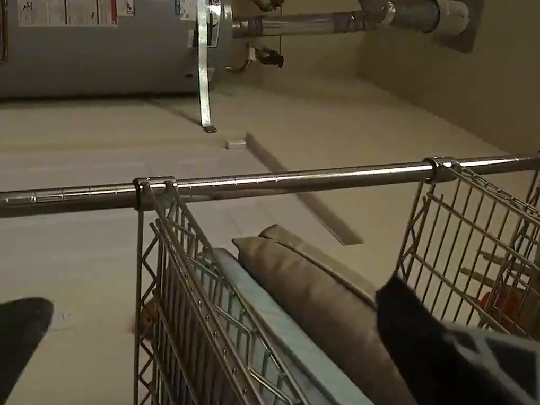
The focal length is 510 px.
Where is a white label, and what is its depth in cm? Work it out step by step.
Location: (80, 5)
Edge pixels: (17, 2), (118, 2)
Span in the image = 118 - 17 = 101 px
True span: about 38.2 cm
Depth = focal length * true span / span in the image = 510 * 38.2 / 101 = 192.9 cm
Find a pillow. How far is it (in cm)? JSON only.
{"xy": [316, 290], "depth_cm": 46.8}
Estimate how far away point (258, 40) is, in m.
2.655
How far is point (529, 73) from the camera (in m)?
2.074
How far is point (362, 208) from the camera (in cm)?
162.2
